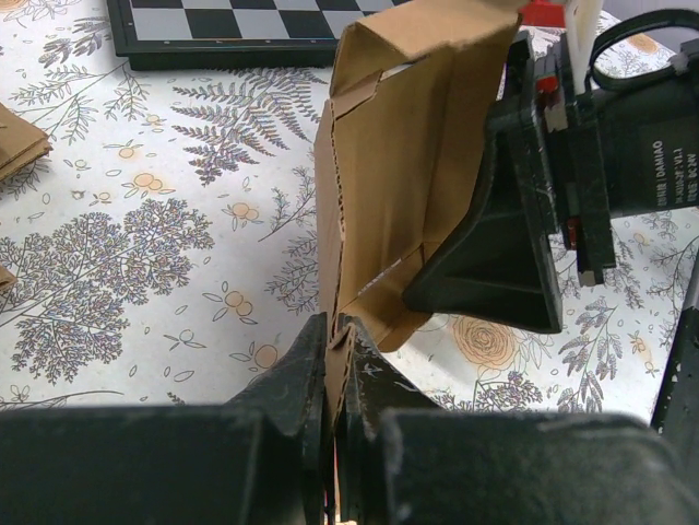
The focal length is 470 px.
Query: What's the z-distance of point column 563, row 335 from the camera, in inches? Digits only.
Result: 11.6
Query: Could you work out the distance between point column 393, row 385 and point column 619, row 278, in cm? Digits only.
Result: 30.5
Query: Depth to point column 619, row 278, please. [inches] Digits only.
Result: 13.1
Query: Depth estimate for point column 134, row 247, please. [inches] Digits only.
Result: 10.1
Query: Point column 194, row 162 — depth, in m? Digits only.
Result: 0.296
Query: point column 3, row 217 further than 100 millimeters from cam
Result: Yep.
